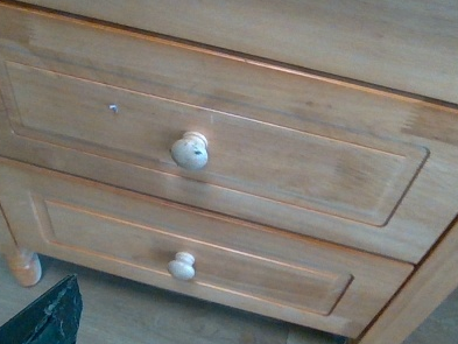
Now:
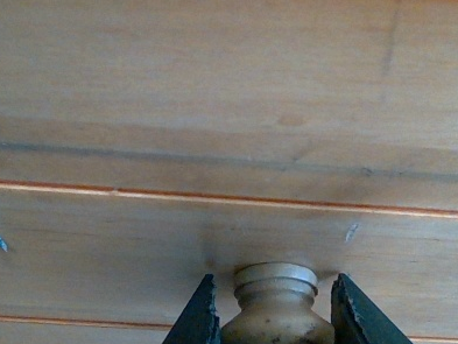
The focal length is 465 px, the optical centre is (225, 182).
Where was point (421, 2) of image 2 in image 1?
[198, 51]
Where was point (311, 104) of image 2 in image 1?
[179, 70]
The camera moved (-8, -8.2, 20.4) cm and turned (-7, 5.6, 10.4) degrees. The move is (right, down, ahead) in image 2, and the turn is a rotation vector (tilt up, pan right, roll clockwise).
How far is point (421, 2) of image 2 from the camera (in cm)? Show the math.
In image 1: (198, 51)
Lens distortion: small
Without the rotation = (198, 51) rotated by (7, -5.6, -10.4) degrees = (120, -3)
Shift in x = 120 − 421 = -301 px
Pixels from centre = 120 − 225 = -105 px
Depth = (focal length × move right − pixels from centre × move ahead) / shift = (465 × (-8) − (-105) × 20.4) / (-301) = (-3720 − (-2142)) / (-301) = -1578 / (-301) = 5.2 cm
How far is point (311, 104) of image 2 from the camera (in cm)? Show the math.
In image 1: (179, 70)
Lens distortion: small
Without the rotation = (179, 70) rotated by (7, -5.6, -10.4) degrees = (104, 21)
Shift in x = 104 − 311 = -207 px
Pixels from centre = 104 − 225 = -121 px
Depth = (focal length × move right − pixels from centre × move ahead) / shift = (465 × (-8) − (-121) × 20.4) / (-207) = (-3720 − (-2468.4)) / (-207) = -1251.6 / (-207) = 6.0 cm
